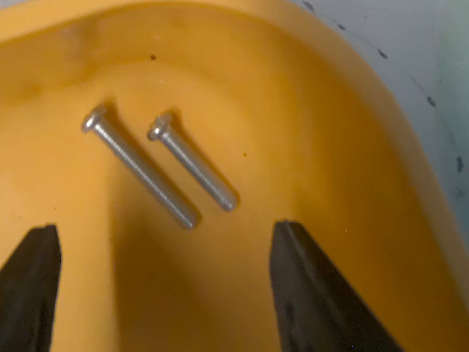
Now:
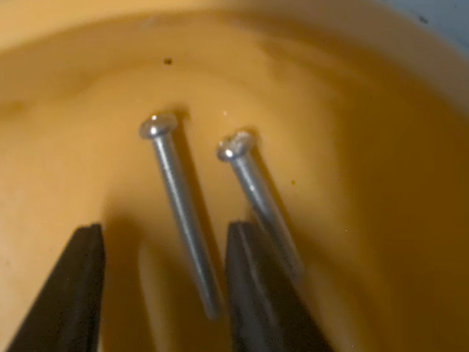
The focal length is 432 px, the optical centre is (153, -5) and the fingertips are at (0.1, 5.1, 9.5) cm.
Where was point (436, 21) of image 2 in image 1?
[351, 28]
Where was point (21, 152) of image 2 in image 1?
[32, 127]
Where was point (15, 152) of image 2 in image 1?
[28, 127]
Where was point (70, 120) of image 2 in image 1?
[72, 105]
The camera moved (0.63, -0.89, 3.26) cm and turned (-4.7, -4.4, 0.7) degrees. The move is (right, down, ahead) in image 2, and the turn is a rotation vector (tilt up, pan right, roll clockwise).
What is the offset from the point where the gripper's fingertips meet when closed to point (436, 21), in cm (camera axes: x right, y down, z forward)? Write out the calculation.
Same point in image 1: (351, 28)
Lens distortion: small
Corrected for the turn = (351, 28) rotated by (4.7, 4.4, -0.7) degrees = (392, -10)
Shift in x = 392 − 436 = -44 px
Pixels from centre = 392 − 153 = 239 px
Depth = (focal length × move right − pixels from centre × move ahead) / shift = (432 × 0.63 − 239 × 3.26) / (-44) = (272.16 − 779.14) / (-44) = -506.98 / (-44) = 11.5 cm
Right of the camera = (x − centre x) × depth / focal length = (436 − 153) × 11.5 / 432 = 7.5 cm
Down from the camera = (y − centre y) × depth / focal length = (21 − (-5)) × 11.5 / 432 = 0.7 cm
From the fingertips = (right, down, depth) − fingertips = (7.5, 0.7, 11.5) − (0.1, 5.1, 9.5) = (7.4, -4.4, 2.0) cm
If I closed now, would that point be between the fingertips? no
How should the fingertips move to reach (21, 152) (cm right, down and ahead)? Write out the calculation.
Same point in image 1: (32, 127)
Lens distortion: small
Corrected for the turn = (32, 127) rotated by (4.7, 4.4, -0.7) degrees = (71, 88)
Shift in y = 88 − 152 = -64 px
Pixels from centre = 88 − (-5) = 93 px
Depth = (focal length × move down − pixels from centre × move ahead) / shift = (432 × (-0.89) − 93 × 3.26) / (-64) = (-384.48 − 303.18) / (-64) = -687.66 / (-64) = 10.7 cm
Right of the camera ≈ -3.3 cm
Down from the camera ≈ 3.6 cm
From the fingertips = (right, down, depth) − fingertips = (-3.3, 3.6, 10.7) − (0.1, 5.1, 9.5) = (-3.4, -1.5, 1.2) cm
If I closed now, would that point be between the fingertips? no
